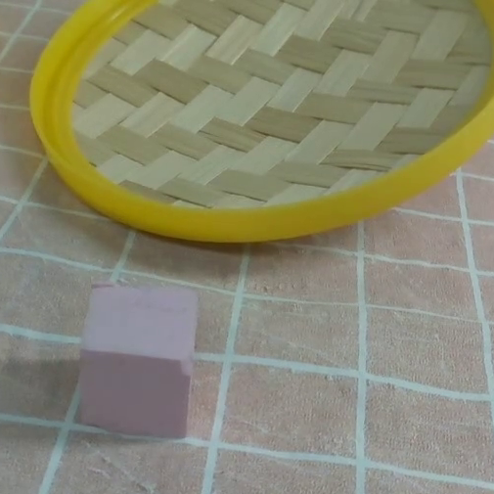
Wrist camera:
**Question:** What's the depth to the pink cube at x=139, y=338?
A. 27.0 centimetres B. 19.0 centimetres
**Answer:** A

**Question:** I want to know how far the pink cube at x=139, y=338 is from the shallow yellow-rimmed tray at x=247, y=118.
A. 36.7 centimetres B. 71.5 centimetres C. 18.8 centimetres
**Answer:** C

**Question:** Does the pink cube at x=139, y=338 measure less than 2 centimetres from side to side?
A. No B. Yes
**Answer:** A

